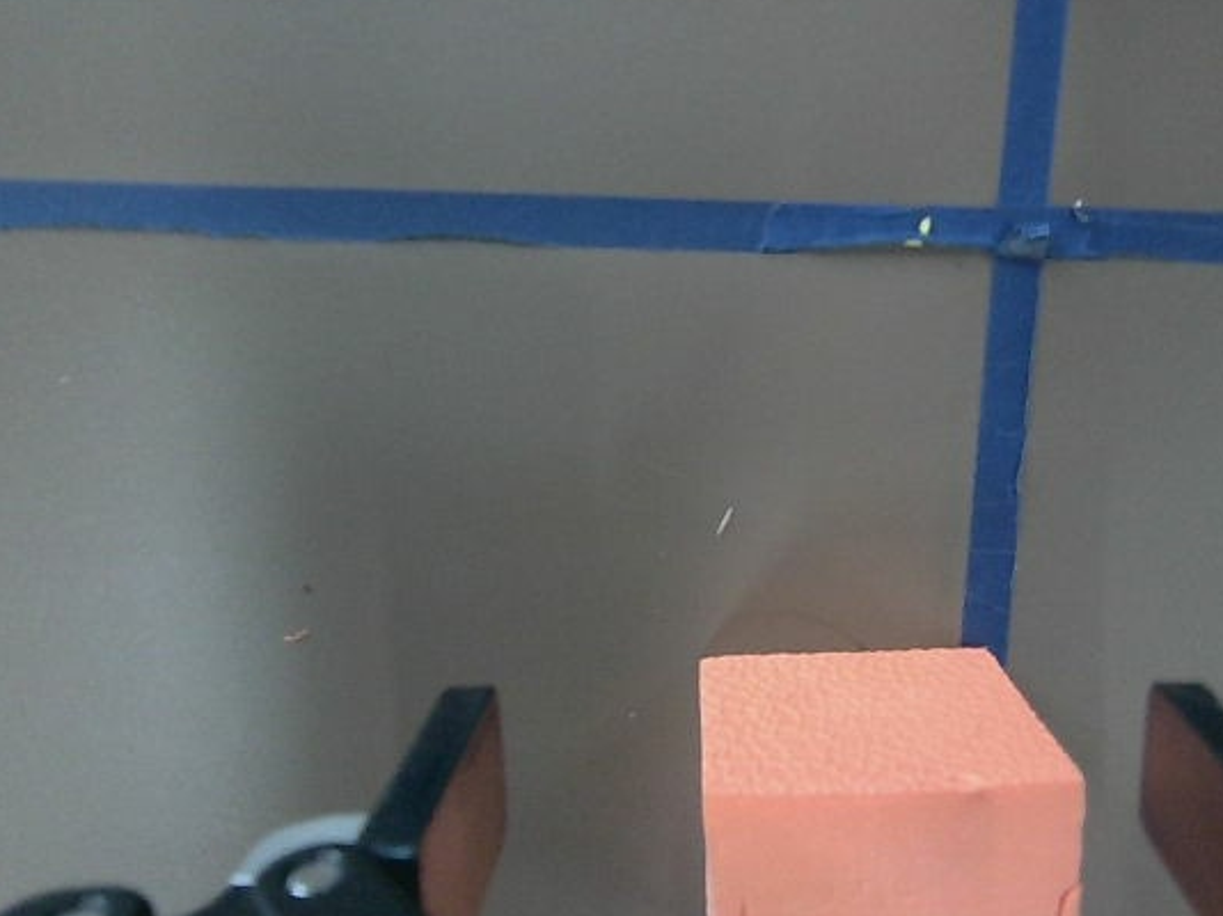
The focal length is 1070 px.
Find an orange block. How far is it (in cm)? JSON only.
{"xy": [894, 804], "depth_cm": 16.3}
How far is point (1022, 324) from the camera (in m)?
0.211
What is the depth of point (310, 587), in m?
0.213
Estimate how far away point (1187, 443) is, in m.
0.216
